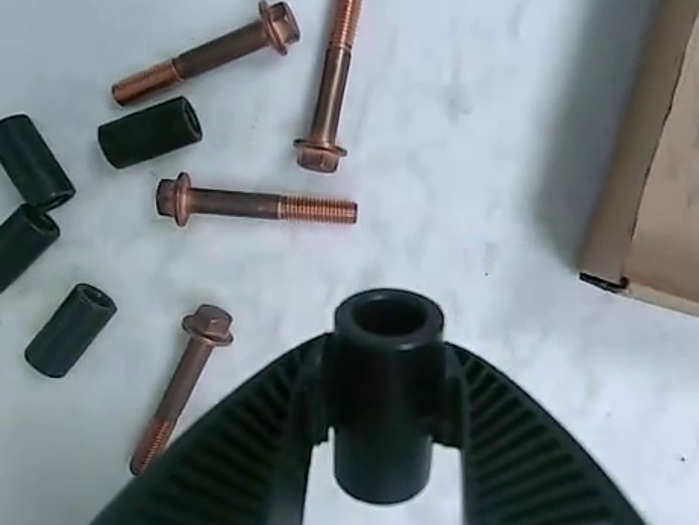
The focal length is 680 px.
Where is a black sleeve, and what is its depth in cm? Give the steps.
Position in the image: (388, 402)
Endpoints: (386, 288), (402, 501)
Size in the image = sqrt((402 - 386)^2 + (501 - 288)^2) = 214 px
Actual size ≈ 4.2 cm
Distance = focal length * actual size / size in the image = 680 * 4.2 / 214 = 13.3 cm
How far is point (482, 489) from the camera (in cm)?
9.1
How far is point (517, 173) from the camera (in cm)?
25.5
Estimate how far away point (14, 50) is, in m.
0.258
